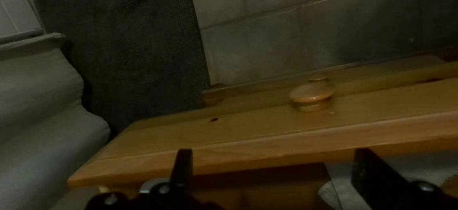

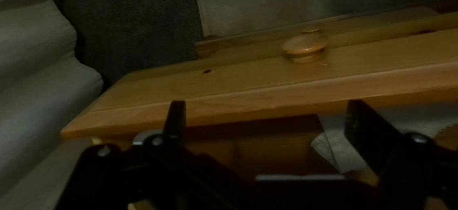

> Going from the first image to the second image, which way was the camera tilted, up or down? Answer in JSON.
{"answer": "down"}
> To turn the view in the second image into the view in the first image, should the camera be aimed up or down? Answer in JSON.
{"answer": "up"}
